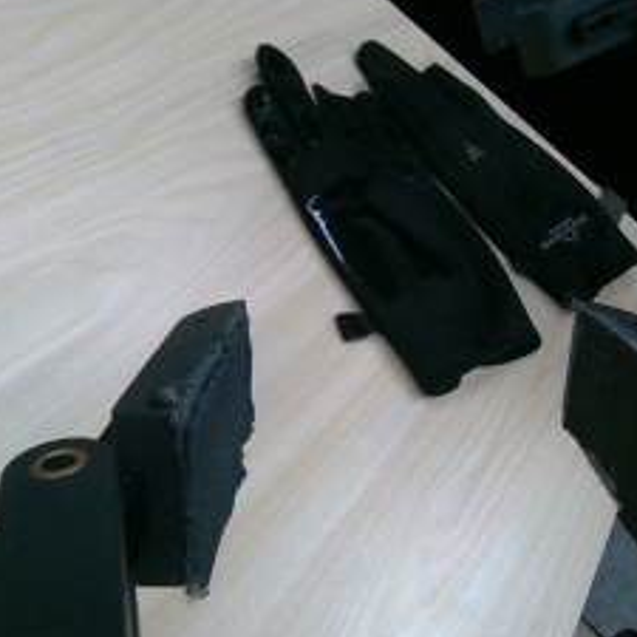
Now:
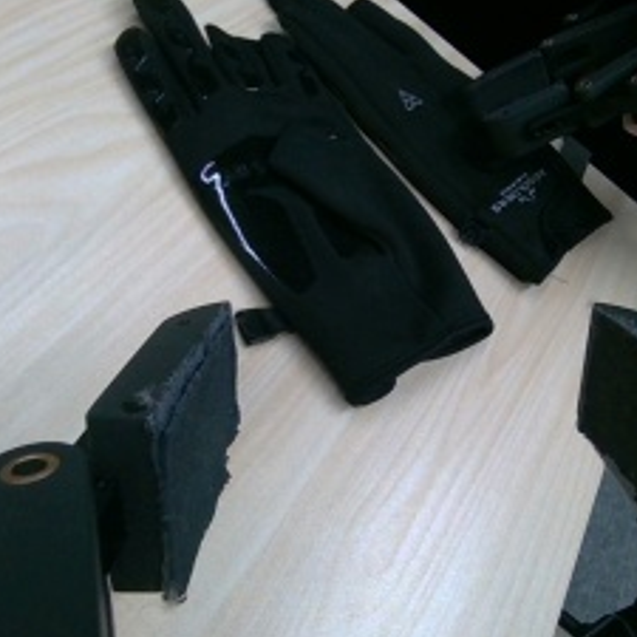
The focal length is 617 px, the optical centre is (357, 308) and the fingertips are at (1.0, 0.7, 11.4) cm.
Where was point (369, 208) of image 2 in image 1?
[440, 237]
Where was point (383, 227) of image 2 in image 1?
[451, 254]
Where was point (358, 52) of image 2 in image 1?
[431, 109]
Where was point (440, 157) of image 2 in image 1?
[498, 200]
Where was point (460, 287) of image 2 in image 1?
[514, 306]
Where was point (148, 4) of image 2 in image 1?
[271, 67]
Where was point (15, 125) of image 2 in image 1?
[171, 158]
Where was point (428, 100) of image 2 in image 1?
[489, 151]
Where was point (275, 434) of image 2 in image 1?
[366, 413]
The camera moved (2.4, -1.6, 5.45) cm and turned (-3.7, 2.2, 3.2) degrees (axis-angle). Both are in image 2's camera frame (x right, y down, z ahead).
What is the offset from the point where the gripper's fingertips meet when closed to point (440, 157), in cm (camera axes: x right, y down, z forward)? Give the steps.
Same point in image 1: (498, 200)
Lens distortion: small
Corrected for the turn = (498, 200) rotated by (3.7, -2.2, -3.2) degrees = (468, 152)
Parallax in x = 468 - 440 = 28 px
Pixels from centre = 468 - 357 = 111 px
Depth = (focal length * move right - pixels from centre * move ahead) / parallax = (617 * 2.4 - 111 * 5.45) / 28 = (1480.8 - 604.95) / 28 = 875.85 / 28 = 31.3 cm
Right of the camera = (x - centre x) * depth / focal length = (440 - 357) * 31.3 / 617 = 4.2 cm
Down from the camera = (y - centre y) * depth / focal length = (157 - 308) * 31.3 / 617 = -7.7 cm
From the fingertips = (right, down, depth) - fingertips = (4.2, -7.7, 31.3) - (1.0, 0.7, 11.4) = (3.2, -8.4, 19.9) cm
Would the fingertips close on that exact spot? no
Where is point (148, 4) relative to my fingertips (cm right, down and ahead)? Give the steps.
Same point in image 1: (271, 67)
Lens distortion: small
Corrected for the turn = (271, 67) rotated by (3.7, -2.2, -3.2) degrees = (229, 24)
Parallax in x = 229 - 148 = 81 px
Pixels from centre = 229 - 357 = -128 px
Depth = (focal length * move right - pixels from centre * move ahead) / parallax = (617 * 2.4 - (-128) * 5.45) / 81 = (1480.8 - (-697.6)) / 81 = 2178.4 / 81 = 26.9 cm
Right of the camera: about -9.2 cm
Down from the camera: about -13.4 cm
From the fingertips = (right, down, depth) - fingertips = (-9.2, -13.4, 26.9) - (1.0, 0.7, 11.4) = (-10.2, -14.1, 15.5) cm
Would the fingertips close on that exact spot? no
